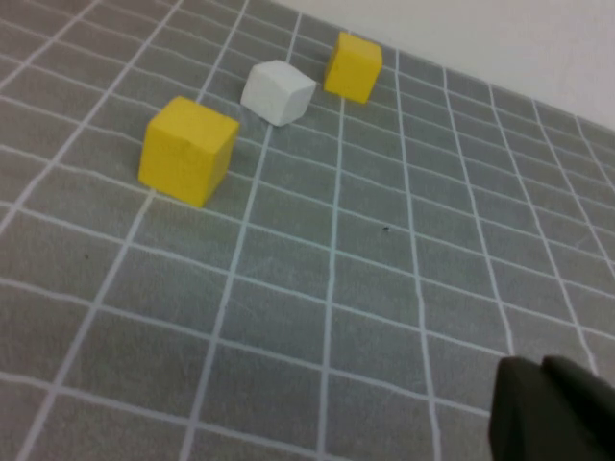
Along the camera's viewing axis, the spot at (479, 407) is 24.6 centimetres out.
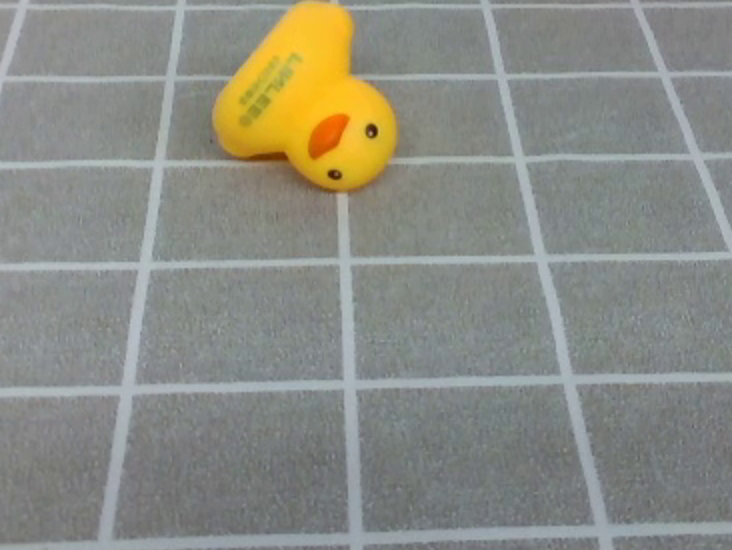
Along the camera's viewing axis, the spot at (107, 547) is 24.3 centimetres out.
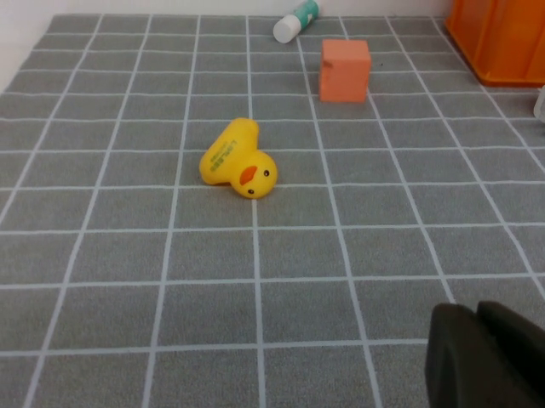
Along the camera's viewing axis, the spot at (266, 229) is 30.2 centimetres out.
